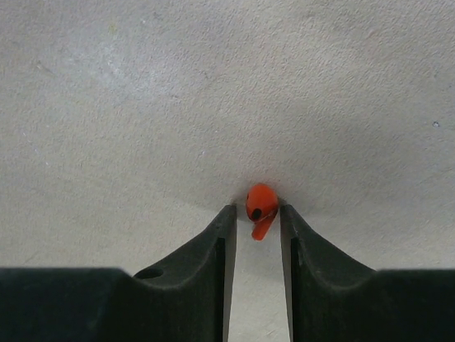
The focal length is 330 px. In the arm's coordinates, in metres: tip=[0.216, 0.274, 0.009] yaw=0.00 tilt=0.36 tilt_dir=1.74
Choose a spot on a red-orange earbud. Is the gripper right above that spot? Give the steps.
Red-orange earbud: at (261, 199)
Spot straight below the gripper: (258, 211)
Offset right in the picture ≈ 0.002 m
Offset up in the picture ≈ 0.011 m
Picture right, in the arm's axes = (cos(yaw), sin(yaw)) = (cos(0.00), sin(0.00)) = (1.000, 0.000)
Picture up, in the arm's axes = (-sin(yaw), cos(yaw)) = (0.000, 1.000)
Move = offset right · picture right + offset up · picture up = 0.002 · (1.000, 0.000) + 0.011 · (0.000, 1.000) = (0.002, 0.011) m
New position = tip + move = (0.216, 0.274) + (0.002, 0.011) = (0.218, 0.285) m
Length of the move = √(0.002² + 0.011²) = 0.011 m
Lined up (within 0.02 m)? 0.011 < 0.02, so yes
